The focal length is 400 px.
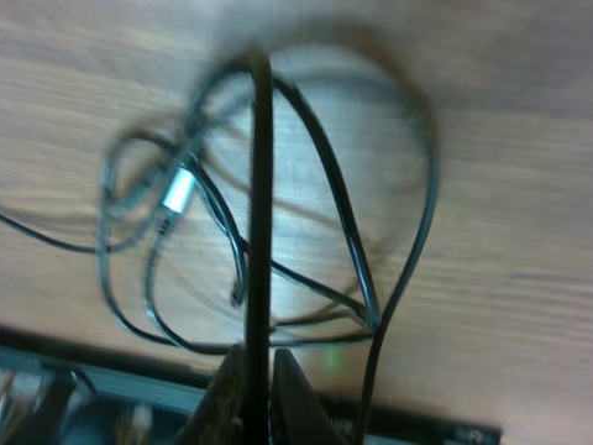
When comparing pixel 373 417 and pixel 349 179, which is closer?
pixel 349 179

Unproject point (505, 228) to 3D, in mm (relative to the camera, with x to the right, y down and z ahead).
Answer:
(99, 3, 197)

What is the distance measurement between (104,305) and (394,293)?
224mm

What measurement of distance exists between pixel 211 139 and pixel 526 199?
5.69 inches

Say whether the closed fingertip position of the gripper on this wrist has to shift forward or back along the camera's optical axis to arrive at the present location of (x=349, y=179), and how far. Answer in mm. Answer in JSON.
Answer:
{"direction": "forward", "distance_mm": 95}

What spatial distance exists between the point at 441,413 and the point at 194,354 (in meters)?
0.22

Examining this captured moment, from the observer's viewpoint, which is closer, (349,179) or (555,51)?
(555,51)

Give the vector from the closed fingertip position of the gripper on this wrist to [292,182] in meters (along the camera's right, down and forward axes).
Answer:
(0.004, -0.054, 0.101)

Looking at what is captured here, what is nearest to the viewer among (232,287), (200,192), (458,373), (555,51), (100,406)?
(555,51)

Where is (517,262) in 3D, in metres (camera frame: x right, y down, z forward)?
(0.112, 0.020, 0.212)

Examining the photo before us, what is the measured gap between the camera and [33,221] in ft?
0.81

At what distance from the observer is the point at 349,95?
6.33 inches

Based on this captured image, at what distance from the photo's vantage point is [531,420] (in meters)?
0.33

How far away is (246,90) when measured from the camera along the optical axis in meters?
0.17

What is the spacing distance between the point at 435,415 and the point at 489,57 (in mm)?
311

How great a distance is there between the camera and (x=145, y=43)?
0.16 meters

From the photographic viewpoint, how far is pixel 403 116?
164mm

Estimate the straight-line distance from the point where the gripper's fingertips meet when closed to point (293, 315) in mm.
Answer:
184

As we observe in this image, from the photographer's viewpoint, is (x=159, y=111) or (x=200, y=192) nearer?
(x=159, y=111)

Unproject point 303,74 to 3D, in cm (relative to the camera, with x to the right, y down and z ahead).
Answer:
(0.2, -5.8, 15.7)

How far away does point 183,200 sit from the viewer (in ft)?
0.71

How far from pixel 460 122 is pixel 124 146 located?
0.15 m

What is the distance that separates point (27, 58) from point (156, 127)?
62 millimetres

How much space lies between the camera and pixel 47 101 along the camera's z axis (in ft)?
0.60

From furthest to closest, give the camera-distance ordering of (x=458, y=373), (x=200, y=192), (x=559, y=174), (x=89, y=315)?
(x=89, y=315), (x=458, y=373), (x=200, y=192), (x=559, y=174)

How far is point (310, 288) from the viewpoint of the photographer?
25.3cm

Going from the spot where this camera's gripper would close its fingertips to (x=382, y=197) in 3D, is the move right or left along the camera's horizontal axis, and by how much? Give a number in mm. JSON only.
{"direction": "right", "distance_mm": 47}
